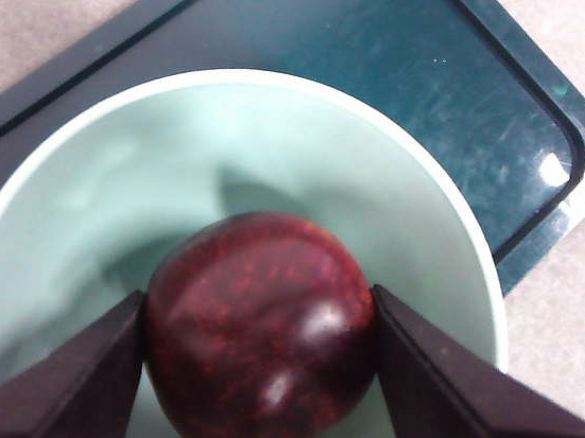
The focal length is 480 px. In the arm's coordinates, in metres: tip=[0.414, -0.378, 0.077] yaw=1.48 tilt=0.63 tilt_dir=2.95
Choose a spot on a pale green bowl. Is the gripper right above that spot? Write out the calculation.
Pale green bowl: pixel (71, 207)
Where the gripper would land: (264, 301)
Error right in the image ≈ -0.052 m
Error up in the image ≈ 0.025 m
Image right, in the arm's axes = (cos(yaw), sin(yaw)) = (cos(1.48), sin(1.48)) = (0.091, 0.996)
Image up, in the arm's axes = (-sin(yaw), cos(yaw)) = (-0.996, 0.091)
Move = error right * image right + error up * image up = -0.052 * (0.091, 0.996) + 0.025 * (-0.996, 0.091) = (-0.030, -0.050) m
New position = tip + move = (0.414, -0.378) + (-0.030, -0.050) = (0.384, -0.428) m
Length of the move = sqrt((-0.030)^2 + (-0.050)^2) = 0.058 m
Lined up (within 0.02 m)? 0.058 >= 0.02, so no
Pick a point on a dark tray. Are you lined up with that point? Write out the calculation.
Dark tray: pixel (422, 49)
Where the gripper would land: (264, 301)
Error right in the image ≈ 0.064 m
Error up in the image ≈ 0.096 m
Image right, in the arm's axes = (cos(yaw), sin(yaw)) = (cos(1.48), sin(1.48)) = (0.091, 0.996)
Image up, in the arm's axes = (-sin(yaw), cos(yaw)) = (-0.996, 0.091)
Move = error right * image right + error up * image up = 0.064 * (0.091, 0.996) + 0.096 * (-0.996, 0.091) = (-0.090, 0.072) m
New position = tip + move = (0.414, -0.378) + (-0.090, 0.072) = (0.324, -0.306) m
Length of the move = sqrt((-0.090)^2 + 0.072^2) = 0.115 m
Lined up (within 0.02 m)? 0.115 >= 0.02, so no
